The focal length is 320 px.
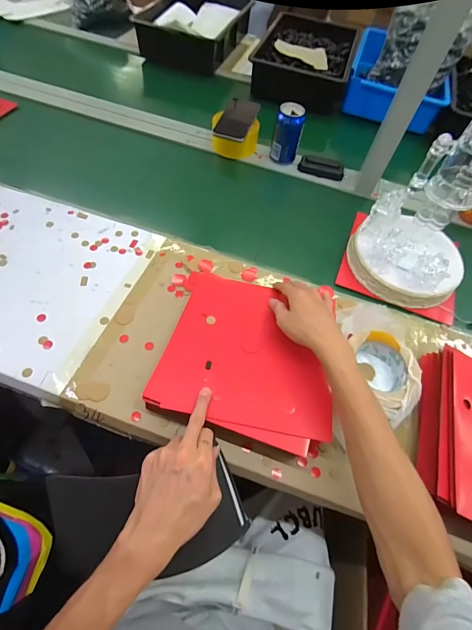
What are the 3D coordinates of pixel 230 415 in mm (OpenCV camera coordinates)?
(-8, 130, 416)

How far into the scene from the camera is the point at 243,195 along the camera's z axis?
840 millimetres

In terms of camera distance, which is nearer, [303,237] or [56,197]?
[303,237]

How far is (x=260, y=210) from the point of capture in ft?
2.787

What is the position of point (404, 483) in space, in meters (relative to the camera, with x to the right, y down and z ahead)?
(0.165, 0.165, 0.313)

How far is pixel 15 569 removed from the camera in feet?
1.182

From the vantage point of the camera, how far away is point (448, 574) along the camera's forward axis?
0.273 metres

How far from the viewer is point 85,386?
46.8cm

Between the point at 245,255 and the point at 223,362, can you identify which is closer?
the point at 223,362

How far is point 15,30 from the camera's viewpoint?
3.724 feet

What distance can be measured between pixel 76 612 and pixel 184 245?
521 millimetres

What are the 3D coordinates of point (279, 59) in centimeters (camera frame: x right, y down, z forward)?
(12.8, -76.1, 95.4)

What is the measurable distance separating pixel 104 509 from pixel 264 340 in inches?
14.01

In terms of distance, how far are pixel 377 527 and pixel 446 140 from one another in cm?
51.6

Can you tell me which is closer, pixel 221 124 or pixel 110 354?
pixel 110 354

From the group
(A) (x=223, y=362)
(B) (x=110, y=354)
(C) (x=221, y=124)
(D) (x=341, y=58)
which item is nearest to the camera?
(A) (x=223, y=362)

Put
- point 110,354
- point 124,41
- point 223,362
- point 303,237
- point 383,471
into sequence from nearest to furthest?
point 383,471 < point 223,362 < point 110,354 < point 303,237 < point 124,41

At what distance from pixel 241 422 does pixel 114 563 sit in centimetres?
18.9

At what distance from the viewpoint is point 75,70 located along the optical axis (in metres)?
1.198

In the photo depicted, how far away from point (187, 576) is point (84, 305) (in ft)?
1.474

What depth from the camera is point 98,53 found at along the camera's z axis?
3.813 ft

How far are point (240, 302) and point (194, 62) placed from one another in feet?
2.966

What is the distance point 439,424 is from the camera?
41.5cm
